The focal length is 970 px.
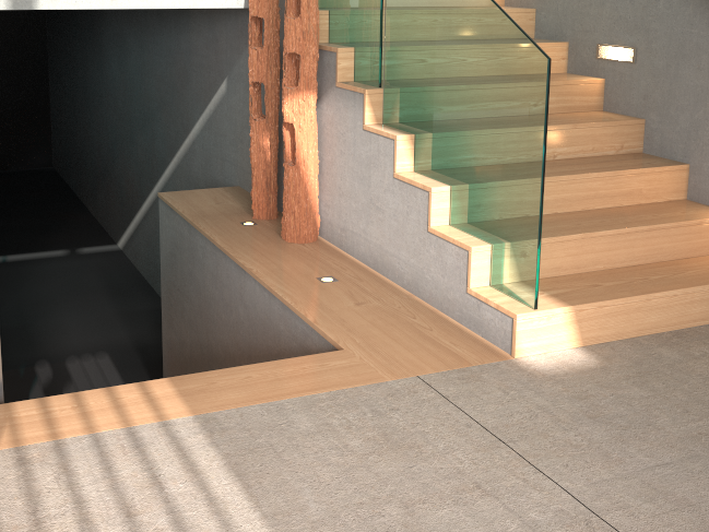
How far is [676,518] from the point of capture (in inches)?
105

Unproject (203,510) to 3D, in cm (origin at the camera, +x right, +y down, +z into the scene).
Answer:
(-40, 65, 263)

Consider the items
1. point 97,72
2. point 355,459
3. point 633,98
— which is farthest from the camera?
point 97,72

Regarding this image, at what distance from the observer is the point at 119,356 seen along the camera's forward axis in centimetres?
747

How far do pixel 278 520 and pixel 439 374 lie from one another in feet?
3.58

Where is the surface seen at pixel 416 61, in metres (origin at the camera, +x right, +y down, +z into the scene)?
(0.28, -0.91, 4.25)

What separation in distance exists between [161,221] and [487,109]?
3016 millimetres

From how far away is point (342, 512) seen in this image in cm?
264

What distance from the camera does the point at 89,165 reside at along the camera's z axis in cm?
1156

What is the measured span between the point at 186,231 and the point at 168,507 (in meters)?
3.18

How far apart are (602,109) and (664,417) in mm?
2366

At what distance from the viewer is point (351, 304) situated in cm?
422

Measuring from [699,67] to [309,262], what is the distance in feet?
6.80

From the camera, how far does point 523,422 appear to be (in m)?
3.18

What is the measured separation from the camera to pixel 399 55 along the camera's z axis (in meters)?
4.39

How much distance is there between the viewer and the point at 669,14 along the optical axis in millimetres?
4649

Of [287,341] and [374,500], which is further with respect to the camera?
[287,341]

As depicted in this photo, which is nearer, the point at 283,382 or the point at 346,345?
the point at 283,382

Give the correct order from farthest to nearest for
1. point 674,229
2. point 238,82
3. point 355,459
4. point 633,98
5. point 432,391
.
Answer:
point 238,82, point 633,98, point 674,229, point 432,391, point 355,459

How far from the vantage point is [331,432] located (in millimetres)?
3078

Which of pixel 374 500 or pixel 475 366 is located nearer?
pixel 374 500

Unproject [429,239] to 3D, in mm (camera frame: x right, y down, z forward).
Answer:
(322, -115, 4162)

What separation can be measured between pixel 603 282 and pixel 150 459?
2038 mm
